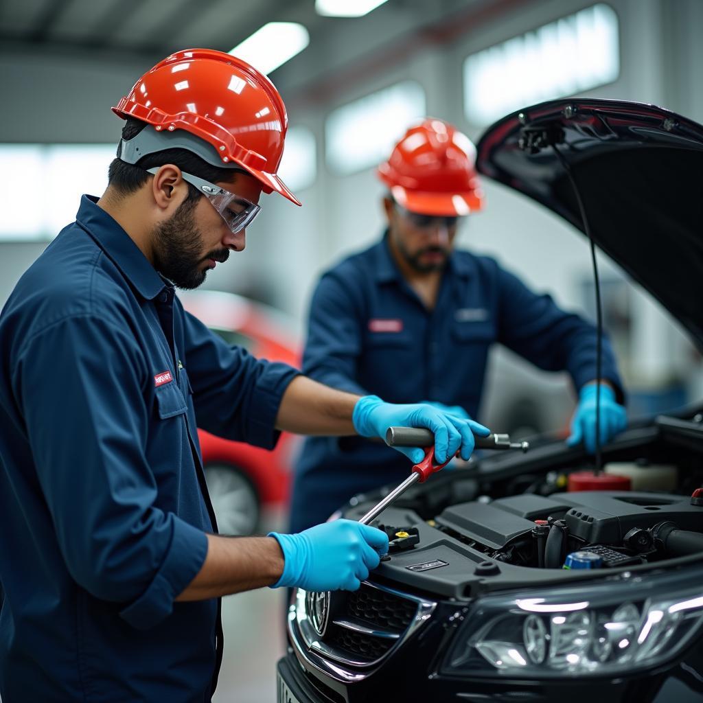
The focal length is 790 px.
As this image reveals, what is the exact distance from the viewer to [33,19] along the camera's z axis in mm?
9352

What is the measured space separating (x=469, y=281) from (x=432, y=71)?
7098mm

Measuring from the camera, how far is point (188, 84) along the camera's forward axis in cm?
144

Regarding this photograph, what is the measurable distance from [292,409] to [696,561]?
3.16ft

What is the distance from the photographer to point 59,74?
1068cm

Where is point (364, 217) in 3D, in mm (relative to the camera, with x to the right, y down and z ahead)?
(184, -1937, 11430)

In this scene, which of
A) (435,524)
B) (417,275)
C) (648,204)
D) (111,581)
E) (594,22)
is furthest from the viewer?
(594,22)

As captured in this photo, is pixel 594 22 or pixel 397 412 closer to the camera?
pixel 397 412

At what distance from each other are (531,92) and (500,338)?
5729 millimetres

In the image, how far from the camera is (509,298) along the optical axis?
2697 millimetres

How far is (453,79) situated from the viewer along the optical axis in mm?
9094

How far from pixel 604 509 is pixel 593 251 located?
0.71 m

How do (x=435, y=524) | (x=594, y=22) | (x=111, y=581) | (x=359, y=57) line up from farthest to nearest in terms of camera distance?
(x=359, y=57) > (x=594, y=22) > (x=435, y=524) > (x=111, y=581)

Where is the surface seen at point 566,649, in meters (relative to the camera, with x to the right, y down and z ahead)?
(0.32, 0.44, 1.17)

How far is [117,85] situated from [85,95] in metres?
0.46

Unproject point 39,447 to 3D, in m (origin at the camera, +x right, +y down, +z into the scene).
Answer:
(-0.46, 0.14, 1.15)

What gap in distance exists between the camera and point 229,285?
1380 centimetres

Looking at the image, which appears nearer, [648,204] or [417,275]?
[648,204]

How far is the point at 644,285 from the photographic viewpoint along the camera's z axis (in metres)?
2.27

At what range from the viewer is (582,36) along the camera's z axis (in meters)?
7.21

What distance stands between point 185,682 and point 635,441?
1.42 meters

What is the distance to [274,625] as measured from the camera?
12.1ft
